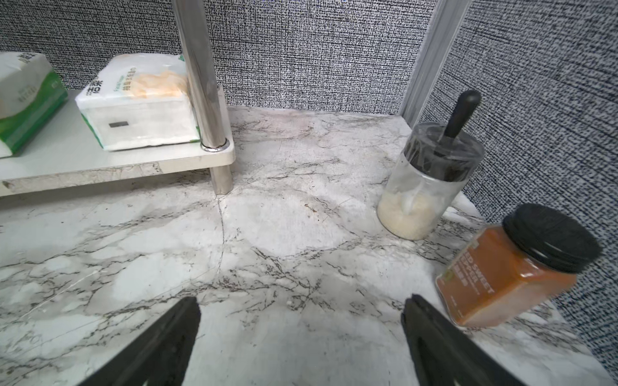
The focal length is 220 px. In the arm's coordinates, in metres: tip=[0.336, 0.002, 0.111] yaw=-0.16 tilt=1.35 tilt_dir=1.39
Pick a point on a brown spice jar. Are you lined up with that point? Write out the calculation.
Brown spice jar: pixel (515, 270)
Spot straight below the gripper: (292, 375)
Gap right in the picture ~ 0.138 m
Gap up in the picture ~ 0.034 m
Picture right, in the arm's axes = (cos(yaw), sin(yaw)) = (cos(-0.16), sin(-0.16)) = (0.987, -0.159)
Picture up, in the arm's axes = (-sin(yaw), cos(yaw)) = (0.159, 0.987)
Move = gap right * picture right + gap up * picture up = 0.138 * (0.987, -0.159) + 0.034 * (0.159, 0.987) = (0.142, 0.012) m
Goal = tip + move = (0.336, 0.002) + (0.142, 0.012) = (0.478, 0.014) m
Distance to move = sqrt(0.142**2 + 0.012**2) = 0.143 m
Lined up (within 0.02 m)? 0.143 >= 0.02, so no
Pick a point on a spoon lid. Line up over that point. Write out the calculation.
Spoon lid: pixel (444, 154)
Spot straight below the gripper: (292, 375)
Gap right in the picture ~ 0.121 m
Gap up in the picture ~ 0.119 m
Picture right, in the arm's axes = (cos(yaw), sin(yaw)) = (cos(-0.16), sin(-0.16)) = (0.987, -0.159)
Picture up, in the arm's axes = (-sin(yaw), cos(yaw)) = (0.159, 0.987)
Move = gap right * picture right + gap up * picture up = 0.121 * (0.987, -0.159) + 0.119 * (0.159, 0.987) = (0.138, 0.098) m
Goal = tip + move = (0.336, 0.002) + (0.138, 0.098) = (0.474, 0.100) m
Distance to move = sqrt(0.138**2 + 0.098**2) = 0.169 m
Already lined up (within 0.02 m)? 0.169 >= 0.02, so no
